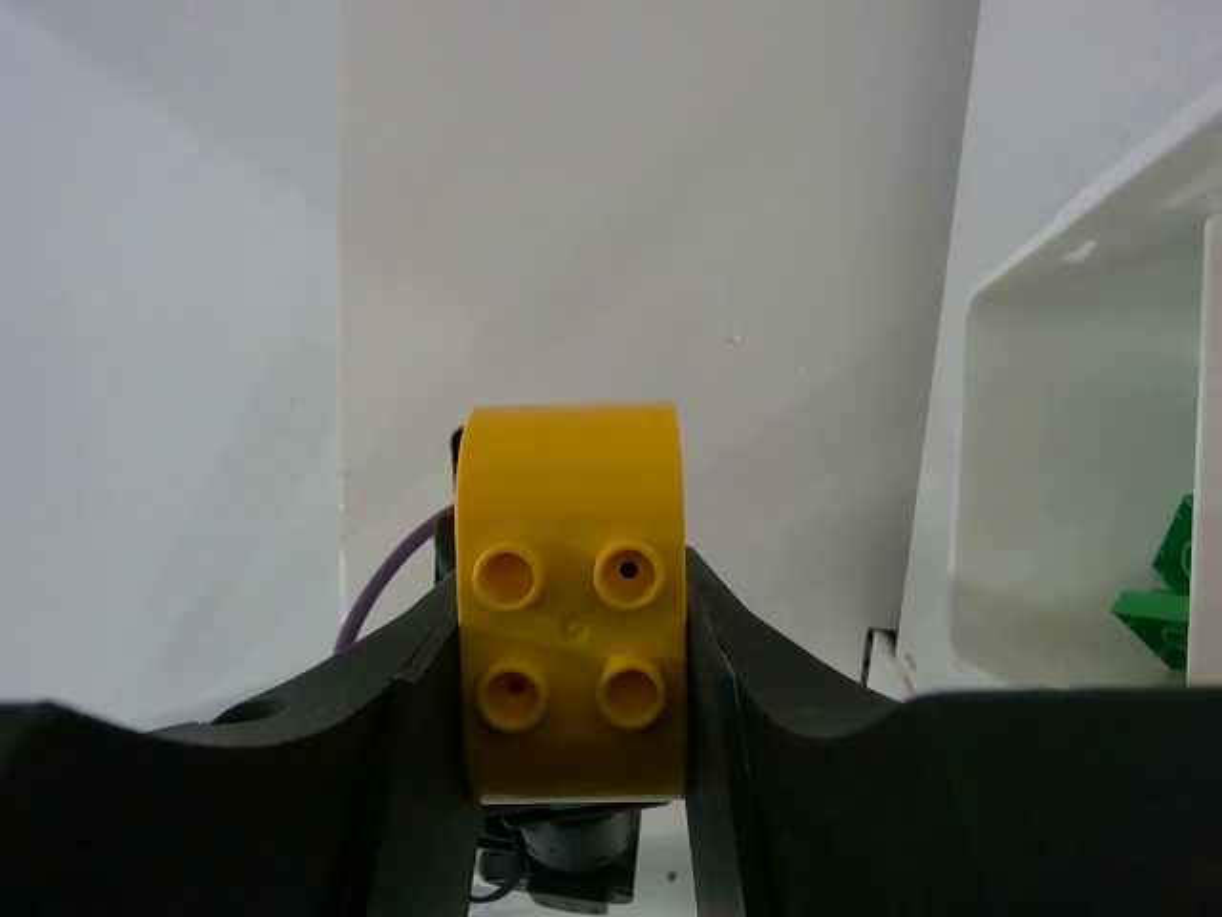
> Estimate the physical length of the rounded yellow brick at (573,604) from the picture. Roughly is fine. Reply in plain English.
Approximately 5 cm.
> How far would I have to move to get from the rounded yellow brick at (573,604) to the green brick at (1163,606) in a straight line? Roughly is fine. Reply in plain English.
Straight line: 24 cm.
